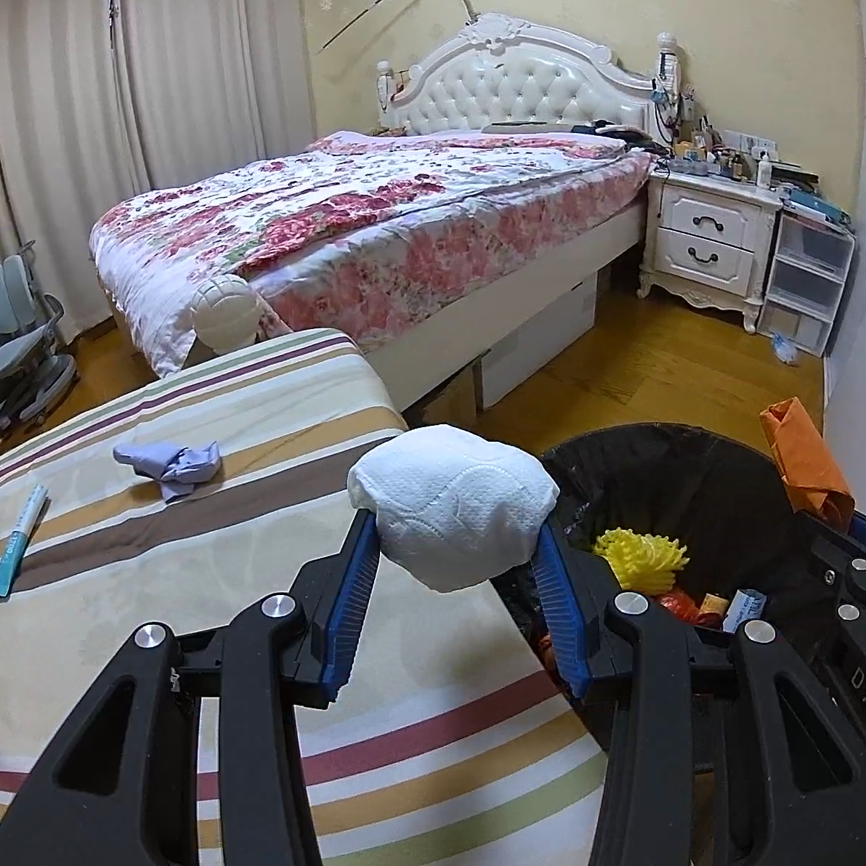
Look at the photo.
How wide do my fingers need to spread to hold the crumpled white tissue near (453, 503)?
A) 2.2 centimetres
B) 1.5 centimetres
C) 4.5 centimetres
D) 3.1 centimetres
C)
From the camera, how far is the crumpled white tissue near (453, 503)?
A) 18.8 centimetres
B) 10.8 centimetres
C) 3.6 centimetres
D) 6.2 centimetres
B)
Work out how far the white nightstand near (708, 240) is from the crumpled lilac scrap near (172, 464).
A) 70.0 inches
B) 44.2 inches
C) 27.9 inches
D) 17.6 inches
A)
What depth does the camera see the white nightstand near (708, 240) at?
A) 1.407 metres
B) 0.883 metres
A)
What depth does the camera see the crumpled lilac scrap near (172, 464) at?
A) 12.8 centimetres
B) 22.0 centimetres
B)
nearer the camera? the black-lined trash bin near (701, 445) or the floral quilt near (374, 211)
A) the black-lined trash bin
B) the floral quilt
A)
